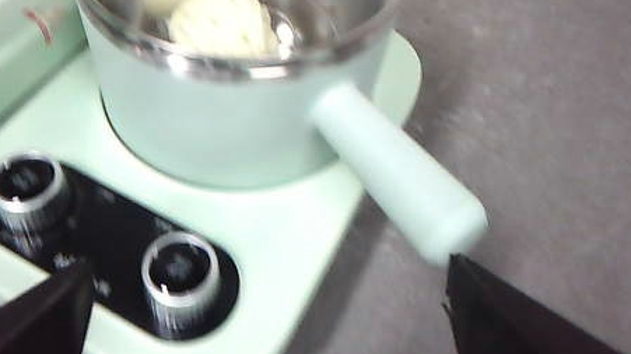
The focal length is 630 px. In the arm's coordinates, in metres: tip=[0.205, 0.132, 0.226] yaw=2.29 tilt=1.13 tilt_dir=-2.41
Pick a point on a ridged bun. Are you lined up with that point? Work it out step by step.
Ridged bun: at (220, 21)
Going straight down, the gripper lands: below the picture
Gap right in the picture ≈ -0.027 m
Gap up in the picture ≈ 0.178 m
Picture right, in the arm's axes = (cos(yaw), sin(yaw)) = (cos(2.29), sin(2.29)) = (-0.659, 0.752)
Picture up, in the arm's axes = (-sin(yaw), cos(yaw)) = (-0.752, -0.659)
Move = gap right × picture right + gap up × picture up = -0.027 × (-0.659, 0.752) + 0.178 × (-0.752, -0.659) = (-0.116, -0.138) m
Goal = tip + move = (0.205, 0.132) + (-0.116, -0.138) = (0.089, -0.006) m
Length of the move = √((-0.116)² + (-0.138)²) = 0.180 m
Lined up (within 0.02 m)? 0.180 ≥ 0.02, so no
